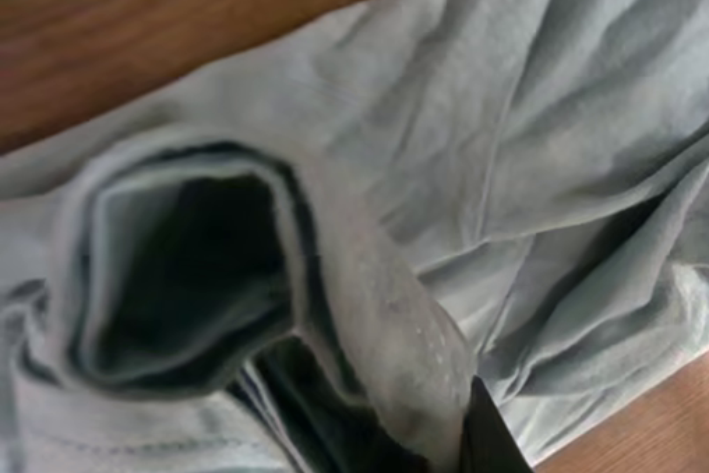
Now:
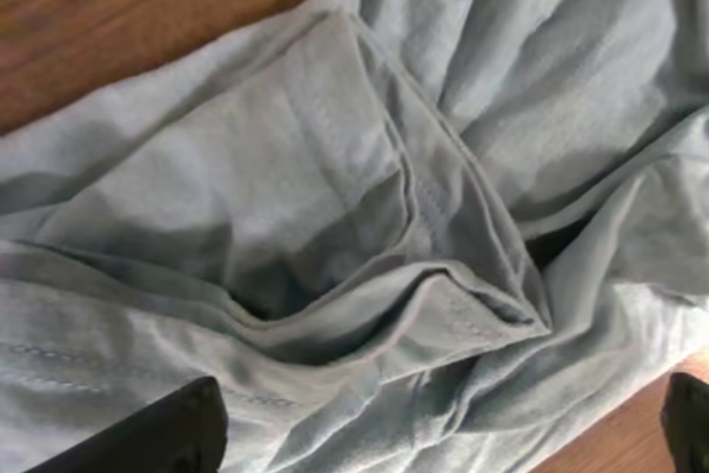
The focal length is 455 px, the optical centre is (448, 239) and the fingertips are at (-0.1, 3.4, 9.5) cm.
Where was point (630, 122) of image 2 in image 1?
[698, 106]
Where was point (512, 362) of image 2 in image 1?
[576, 334]
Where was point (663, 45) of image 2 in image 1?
out of view
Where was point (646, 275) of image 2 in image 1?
[701, 256]
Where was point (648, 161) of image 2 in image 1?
out of view
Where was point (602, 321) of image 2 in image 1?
[661, 297]
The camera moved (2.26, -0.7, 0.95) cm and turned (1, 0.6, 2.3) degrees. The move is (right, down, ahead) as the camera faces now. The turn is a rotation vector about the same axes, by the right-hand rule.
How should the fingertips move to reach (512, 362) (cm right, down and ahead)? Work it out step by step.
In image 1: (576, 334)
Lens distortion: small
Without the rotation = (576, 334) rotated by (-1, -0.6, -2.3) degrees = (575, 337)
Disparity in x = 575 - 512 = 63 px
Pixels from centre = 575 - 448 = 127 px
Depth = (focal length * move right - pixels from centre * move ahead) / disparity = (455 * 2.26 - 127 * 0.95) / 63 = (1028.3 - 120.65) / 63 = 907.65 / 63 = 14.4 cm
Right of the camera = (x - centre x) * depth / focal length = (512 - 448) * 14.4 / 455 = 2.0 cm
Down from the camera = (y - centre y) * depth / focal length = (362 - 239) * 14.4 / 455 = 3.9 cm
From the fingertips = (right, down, depth) - fingertips = (2.0, 3.9, 14.4) - (-0.1, 3.4, 9.5) = (2.1, 0.5, 4.9) cm
If I closed now, would that point be between the fingertips? no
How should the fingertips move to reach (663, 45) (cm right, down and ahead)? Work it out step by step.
In image 1: out of view, so can't triangulate
Depth: about 13.2 cm
Right of the camera = (x - centre x) * depth / focal length = (663 - 448) * 13.2 / 455 = 6.2 cm
Down from the camera = (y - centre y) * depth / focal length = (45 - 239) * 13.2 / 455 = -5.6 cm
From the fingertips = (right, down, depth) - fingertips = (6.2, -5.6, 13.2) - (-0.1, 3.4, 9.5) = (6.3, -9.0, 3.7) cm
If I closed now, would that point be between the fingertips? no
